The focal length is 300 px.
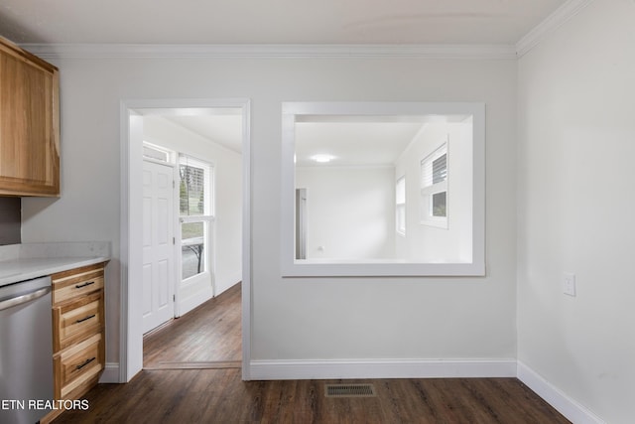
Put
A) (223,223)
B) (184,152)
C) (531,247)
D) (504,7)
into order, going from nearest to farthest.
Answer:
(504,7) → (531,247) → (184,152) → (223,223)

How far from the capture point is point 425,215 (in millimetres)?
4301

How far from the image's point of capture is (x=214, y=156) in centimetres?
476

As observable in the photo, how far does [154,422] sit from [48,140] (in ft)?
6.74

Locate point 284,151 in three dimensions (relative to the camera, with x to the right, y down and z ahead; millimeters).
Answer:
(-252, -458, 2301)

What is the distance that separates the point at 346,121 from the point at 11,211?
2584mm

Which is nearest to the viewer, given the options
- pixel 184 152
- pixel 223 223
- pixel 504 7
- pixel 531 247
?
pixel 504 7

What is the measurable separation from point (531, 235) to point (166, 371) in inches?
117

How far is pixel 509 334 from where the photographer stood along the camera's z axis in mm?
2320

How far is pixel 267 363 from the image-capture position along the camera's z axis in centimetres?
230

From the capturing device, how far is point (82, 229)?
7.54 ft

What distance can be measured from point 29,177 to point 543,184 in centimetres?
345

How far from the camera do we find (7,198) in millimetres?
2205

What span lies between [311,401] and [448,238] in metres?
2.04

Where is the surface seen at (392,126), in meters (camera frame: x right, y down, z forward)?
(0.99, -1.13, 4.03)

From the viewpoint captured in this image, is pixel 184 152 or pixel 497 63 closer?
pixel 497 63

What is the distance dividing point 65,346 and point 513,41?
3.67 metres

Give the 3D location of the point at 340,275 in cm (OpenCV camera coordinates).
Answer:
(18, 49, 233)

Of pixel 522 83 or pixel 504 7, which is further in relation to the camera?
pixel 522 83

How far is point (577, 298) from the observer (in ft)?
5.91

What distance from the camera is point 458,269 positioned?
2309 millimetres

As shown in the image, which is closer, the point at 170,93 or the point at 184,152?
the point at 170,93

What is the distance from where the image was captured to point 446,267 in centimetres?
231
